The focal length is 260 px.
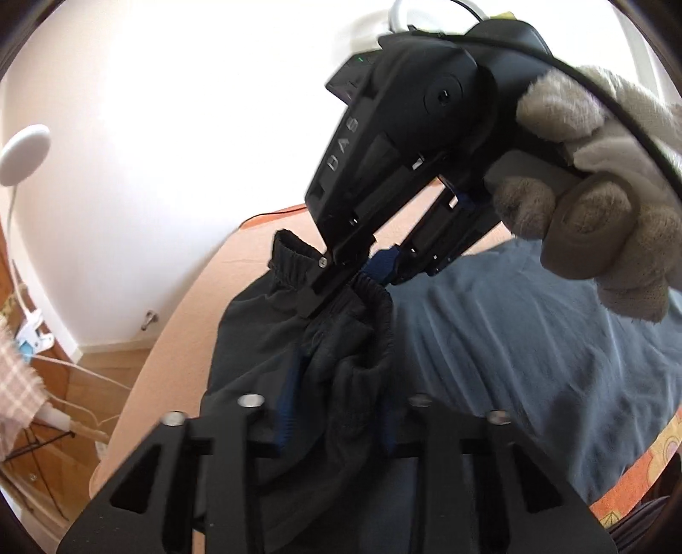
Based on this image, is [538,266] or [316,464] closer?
[316,464]

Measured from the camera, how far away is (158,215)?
0.568 m

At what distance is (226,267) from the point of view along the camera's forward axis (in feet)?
1.193

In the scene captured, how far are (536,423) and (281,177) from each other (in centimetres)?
60.7

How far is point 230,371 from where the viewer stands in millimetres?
156

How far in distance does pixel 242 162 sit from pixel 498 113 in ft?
1.901

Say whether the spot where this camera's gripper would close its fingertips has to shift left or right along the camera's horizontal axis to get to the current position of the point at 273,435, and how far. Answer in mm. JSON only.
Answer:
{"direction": "left", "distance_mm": 18}

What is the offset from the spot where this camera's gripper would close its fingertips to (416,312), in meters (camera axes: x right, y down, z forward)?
(0.060, -0.012, 0.060)

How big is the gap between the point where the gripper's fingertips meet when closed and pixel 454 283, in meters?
0.131

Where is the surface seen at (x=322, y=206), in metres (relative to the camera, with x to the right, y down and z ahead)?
(-0.006, -0.032, 0.109)

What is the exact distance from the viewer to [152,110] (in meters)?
0.423

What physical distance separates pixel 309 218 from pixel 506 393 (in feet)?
1.386

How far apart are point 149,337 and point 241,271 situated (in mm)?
756

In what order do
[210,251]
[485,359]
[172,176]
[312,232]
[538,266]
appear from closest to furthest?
[485,359] < [538,266] < [312,232] < [172,176] < [210,251]

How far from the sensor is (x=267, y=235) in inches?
17.35

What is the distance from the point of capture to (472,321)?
166mm

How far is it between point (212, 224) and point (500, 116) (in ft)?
2.155

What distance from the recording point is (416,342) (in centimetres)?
16.4

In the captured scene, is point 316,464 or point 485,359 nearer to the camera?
point 316,464

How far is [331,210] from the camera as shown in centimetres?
10.9

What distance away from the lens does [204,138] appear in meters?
0.489

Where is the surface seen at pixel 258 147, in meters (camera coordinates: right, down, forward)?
(-0.177, -0.304, 0.517)

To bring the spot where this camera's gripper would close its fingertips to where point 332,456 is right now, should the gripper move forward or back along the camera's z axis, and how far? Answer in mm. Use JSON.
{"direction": "back", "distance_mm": 23}

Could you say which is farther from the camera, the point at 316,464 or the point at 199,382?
the point at 199,382

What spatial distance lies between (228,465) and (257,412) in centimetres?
2.4

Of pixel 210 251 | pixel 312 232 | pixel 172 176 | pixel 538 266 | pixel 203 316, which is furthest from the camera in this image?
pixel 210 251

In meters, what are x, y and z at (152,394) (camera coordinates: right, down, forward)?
(-0.160, 0.098, 0.170)
